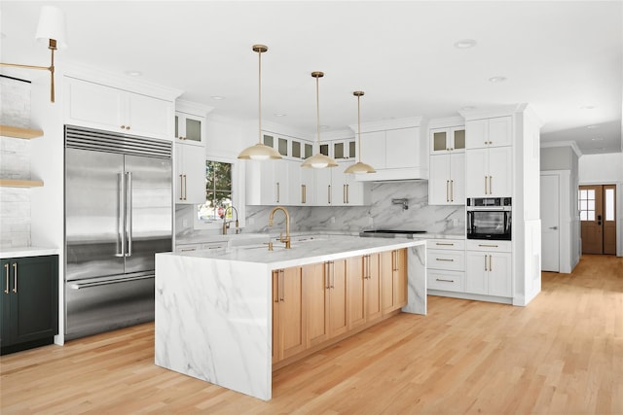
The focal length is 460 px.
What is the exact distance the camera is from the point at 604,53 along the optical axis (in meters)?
3.99

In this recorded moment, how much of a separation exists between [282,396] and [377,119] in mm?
4718

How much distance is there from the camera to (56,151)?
14.2 ft

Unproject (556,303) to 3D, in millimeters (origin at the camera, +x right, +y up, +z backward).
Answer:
(3270, -1287, -6086)

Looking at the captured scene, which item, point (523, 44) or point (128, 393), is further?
point (523, 44)

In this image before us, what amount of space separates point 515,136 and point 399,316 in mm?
2855

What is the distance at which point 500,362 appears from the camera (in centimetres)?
380

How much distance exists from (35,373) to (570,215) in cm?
897

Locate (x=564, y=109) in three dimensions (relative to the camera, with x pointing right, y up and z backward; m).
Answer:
(3.40, 1.32, -6.14)

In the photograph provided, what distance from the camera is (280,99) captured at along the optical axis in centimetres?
563

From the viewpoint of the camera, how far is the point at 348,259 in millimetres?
4273

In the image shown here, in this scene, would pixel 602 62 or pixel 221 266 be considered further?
pixel 602 62

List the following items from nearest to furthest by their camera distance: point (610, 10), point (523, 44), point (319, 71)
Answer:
point (610, 10) → point (523, 44) → point (319, 71)

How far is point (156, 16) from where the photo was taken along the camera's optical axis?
3242 mm

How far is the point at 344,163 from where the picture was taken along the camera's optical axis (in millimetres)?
7789

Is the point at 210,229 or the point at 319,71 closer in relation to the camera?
the point at 319,71

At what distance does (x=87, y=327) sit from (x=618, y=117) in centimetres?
749

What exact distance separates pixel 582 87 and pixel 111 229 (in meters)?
5.31

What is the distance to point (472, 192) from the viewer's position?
20.9ft

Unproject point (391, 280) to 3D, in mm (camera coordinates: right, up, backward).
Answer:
(898, -816, -5094)

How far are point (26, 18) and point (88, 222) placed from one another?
6.25 ft

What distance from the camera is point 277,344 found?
3416 mm

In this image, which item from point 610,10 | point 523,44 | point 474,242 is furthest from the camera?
point 474,242
